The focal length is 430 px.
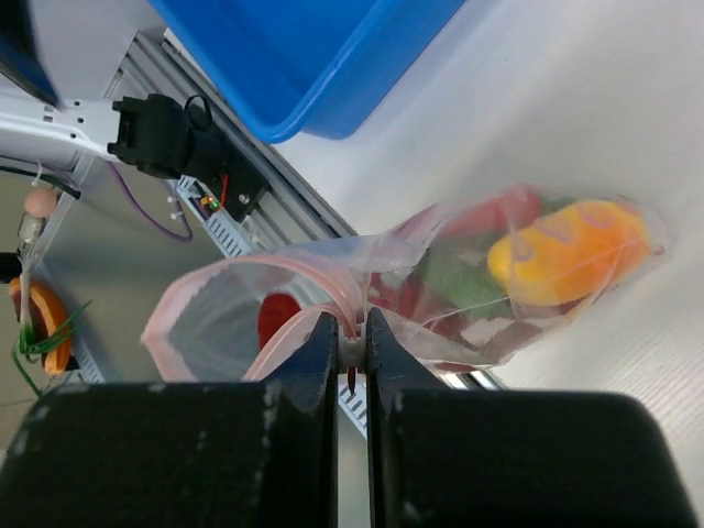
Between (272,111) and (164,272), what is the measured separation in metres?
0.344

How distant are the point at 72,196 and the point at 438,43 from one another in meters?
0.704

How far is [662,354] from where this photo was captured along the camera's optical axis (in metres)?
0.357

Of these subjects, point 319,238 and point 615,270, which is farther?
point 319,238

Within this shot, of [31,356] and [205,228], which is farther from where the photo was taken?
[31,356]

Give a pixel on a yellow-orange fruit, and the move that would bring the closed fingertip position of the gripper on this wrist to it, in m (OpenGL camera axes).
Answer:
[572, 253], offset (0.163, 0.027, -0.172)

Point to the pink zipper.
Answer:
[276, 263]

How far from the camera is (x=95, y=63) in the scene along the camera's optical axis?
70.5cm

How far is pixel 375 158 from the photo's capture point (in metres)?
0.493

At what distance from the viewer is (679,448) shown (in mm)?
350

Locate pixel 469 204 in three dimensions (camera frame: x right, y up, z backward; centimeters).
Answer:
(11.4, 6.4, -43.8)

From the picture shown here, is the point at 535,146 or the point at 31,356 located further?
the point at 31,356

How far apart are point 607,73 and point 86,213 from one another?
82.2 centimetres

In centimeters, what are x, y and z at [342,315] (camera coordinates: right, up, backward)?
(-0.5, -1.6, -14.3)

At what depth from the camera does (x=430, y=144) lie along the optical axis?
462 mm

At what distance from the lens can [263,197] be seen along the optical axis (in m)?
0.574

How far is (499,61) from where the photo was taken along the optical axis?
0.430 m

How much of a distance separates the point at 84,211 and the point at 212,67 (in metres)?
0.493

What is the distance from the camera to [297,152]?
0.548m
